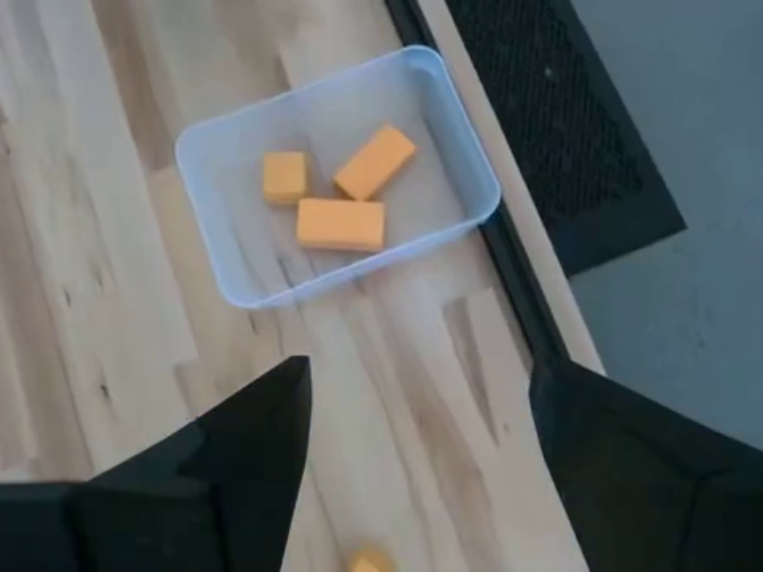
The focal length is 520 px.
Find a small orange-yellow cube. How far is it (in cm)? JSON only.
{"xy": [286, 169], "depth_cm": 36.6}
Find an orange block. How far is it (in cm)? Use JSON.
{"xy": [382, 158], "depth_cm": 38.0}
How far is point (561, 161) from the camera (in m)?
0.685
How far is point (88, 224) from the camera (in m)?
0.396
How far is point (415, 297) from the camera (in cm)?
38.4
